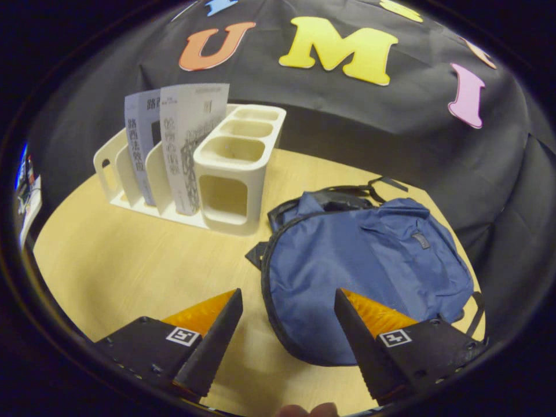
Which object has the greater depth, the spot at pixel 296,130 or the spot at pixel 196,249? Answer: That would be the spot at pixel 296,130.
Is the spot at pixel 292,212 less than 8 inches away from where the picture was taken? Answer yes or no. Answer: No
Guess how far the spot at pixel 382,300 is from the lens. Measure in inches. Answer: That's 7.9 inches.
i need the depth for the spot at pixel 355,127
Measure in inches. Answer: The camera is 22.4 inches from the spot at pixel 355,127.
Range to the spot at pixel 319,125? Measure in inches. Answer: 24.0 inches.
